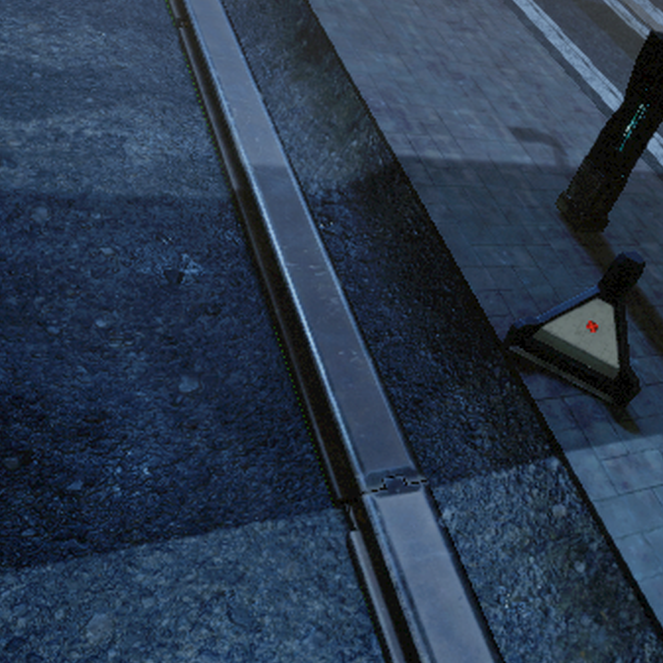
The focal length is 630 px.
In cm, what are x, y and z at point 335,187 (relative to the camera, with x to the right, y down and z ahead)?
(13, -205, 980)

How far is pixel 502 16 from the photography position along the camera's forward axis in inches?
561

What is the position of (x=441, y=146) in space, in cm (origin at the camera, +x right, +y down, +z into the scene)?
(170, -269, 970)

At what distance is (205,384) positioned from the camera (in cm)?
717

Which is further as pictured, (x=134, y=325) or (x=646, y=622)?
(x=134, y=325)

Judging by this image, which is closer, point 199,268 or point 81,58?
point 199,268

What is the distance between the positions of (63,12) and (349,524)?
409 inches

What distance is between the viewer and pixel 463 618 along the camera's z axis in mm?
4933

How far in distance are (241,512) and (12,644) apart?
6.71 feet

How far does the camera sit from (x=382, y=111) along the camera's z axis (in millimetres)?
10037

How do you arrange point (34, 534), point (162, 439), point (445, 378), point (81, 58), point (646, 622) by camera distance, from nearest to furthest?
point (646, 622) < point (34, 534) < point (162, 439) < point (445, 378) < point (81, 58)

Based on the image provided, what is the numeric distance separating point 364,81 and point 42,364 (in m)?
6.57

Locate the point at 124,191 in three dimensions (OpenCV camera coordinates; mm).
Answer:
(-2641, -1756, 9231)

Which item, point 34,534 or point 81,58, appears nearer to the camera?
point 34,534

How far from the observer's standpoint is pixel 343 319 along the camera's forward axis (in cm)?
723

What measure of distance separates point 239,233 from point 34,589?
5204 mm

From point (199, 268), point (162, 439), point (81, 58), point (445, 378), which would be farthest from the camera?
point (81, 58)

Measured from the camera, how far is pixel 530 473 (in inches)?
243

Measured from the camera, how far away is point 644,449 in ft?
20.2

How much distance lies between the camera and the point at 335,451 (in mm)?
6569

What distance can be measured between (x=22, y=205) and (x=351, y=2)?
7.30m

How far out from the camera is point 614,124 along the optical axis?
8298 mm

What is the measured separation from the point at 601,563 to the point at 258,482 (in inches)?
136
